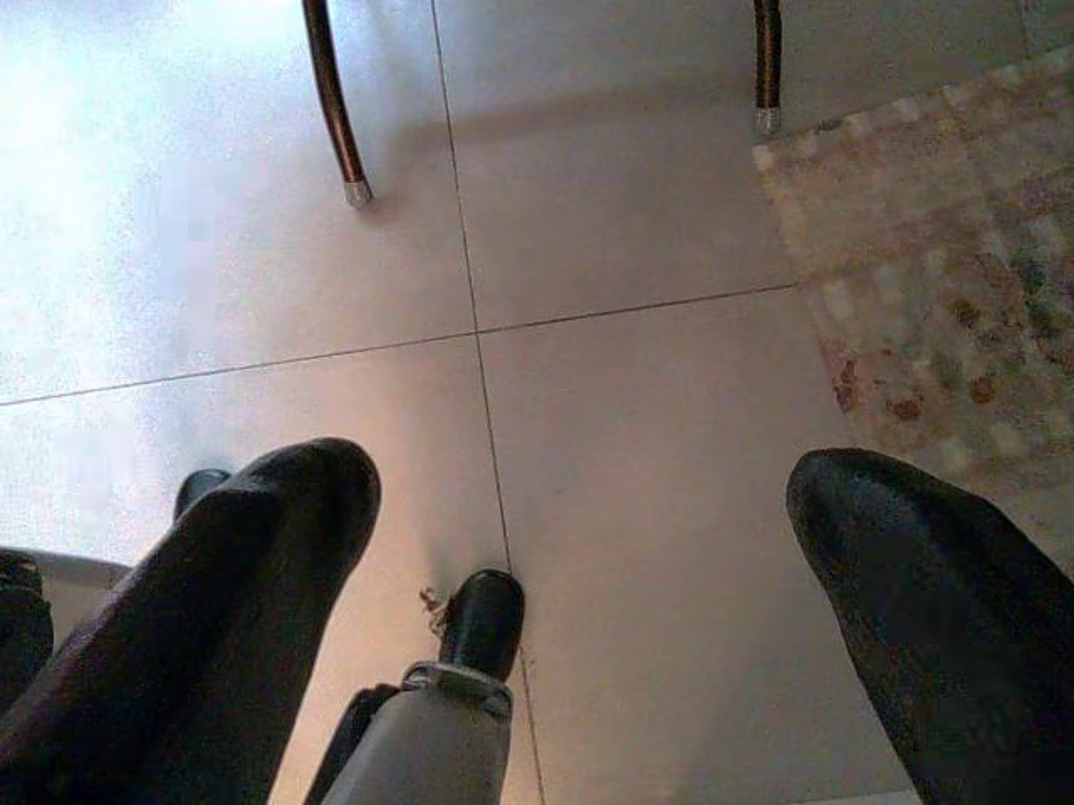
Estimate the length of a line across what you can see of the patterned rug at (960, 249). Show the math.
Actual size ≈ 41.1 cm
Endpoints: (912, 97), (1036, 487)
Size in the image = sqrt((1036 - 912)^2 + (487 - 97)^2) = 409 px
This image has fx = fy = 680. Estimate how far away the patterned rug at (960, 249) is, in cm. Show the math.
Depth = focal length * actual size / size in the image = 680 * 41.1 / 409 = 68.3 cm
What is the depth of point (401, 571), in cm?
66.0
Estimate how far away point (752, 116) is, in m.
0.69
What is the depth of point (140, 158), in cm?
71.0
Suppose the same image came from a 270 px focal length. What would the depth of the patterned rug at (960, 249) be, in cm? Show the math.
Depth = focal length * actual size / size in the image = 270 * 41.1 / 409 = 27.1 cm
